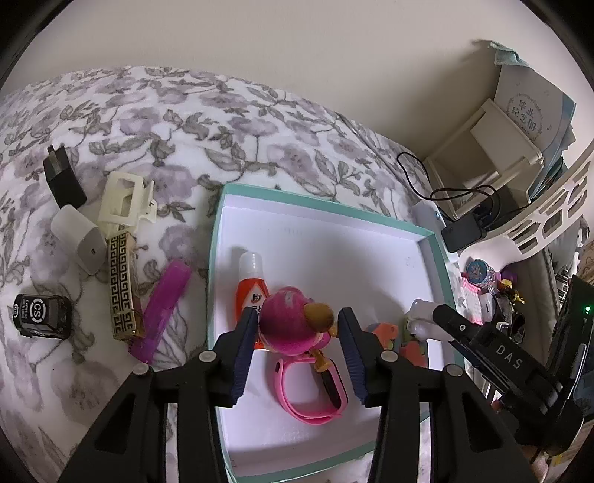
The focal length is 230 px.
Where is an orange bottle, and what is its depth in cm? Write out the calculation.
Pixel: (252, 291)
Opposite edges: (237, 286), (266, 286)
Apparent size = 266 - 237 = 29 px
Real size ≈ 2.1 cm
Distance from the camera = focal length × real size / apparent size = 230 × 2.1 / 29 = 16.7 cm
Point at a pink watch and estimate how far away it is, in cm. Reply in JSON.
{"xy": [335, 388], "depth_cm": 15.3}
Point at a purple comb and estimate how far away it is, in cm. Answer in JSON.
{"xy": [166, 295], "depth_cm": 14.4}
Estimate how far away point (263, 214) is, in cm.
21.3
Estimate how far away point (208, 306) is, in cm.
13.9
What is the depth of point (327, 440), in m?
0.146
